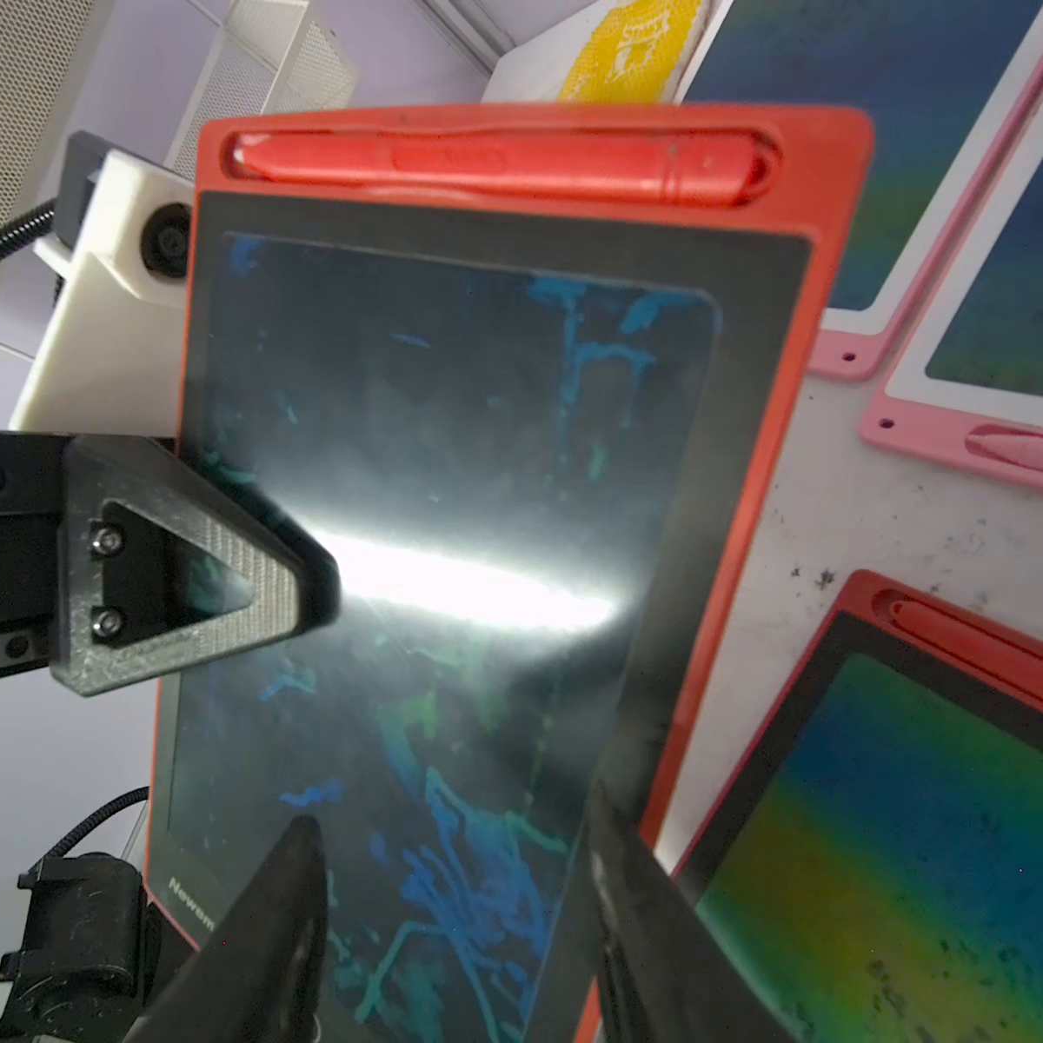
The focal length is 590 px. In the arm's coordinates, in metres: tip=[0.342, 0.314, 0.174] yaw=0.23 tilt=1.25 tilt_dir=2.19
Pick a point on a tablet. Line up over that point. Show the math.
Tablet: pixel (977, 856)
Going straight down, the gripper lands at: (546, 857)
Offset right in the picture ≈ 0.040 m
Offset up in the picture ≈ 0.008 m
Picture right, in the arm's axes = (cos(yaw), sin(yaw)) = (cos(0.23), sin(0.23)) = (0.974, 0.228)
Picture up, in the arm's axes = (-sin(yaw), cos(yaw)) = (-0.228, 0.974)
Move = offset right * picture right + offset up * picture up = 0.040 * (0.974, 0.228) + 0.008 * (-0.228, 0.974) = (0.037, 0.017) m
New position = tip + move = (0.342, 0.314) + (0.037, 0.017) = (0.379, 0.331) m
Length of the move = sqrt(0.037^2 + 0.017^2) = 0.041 m
Already lined up (within 0.02 m)? 0.041 >= 0.02, so no
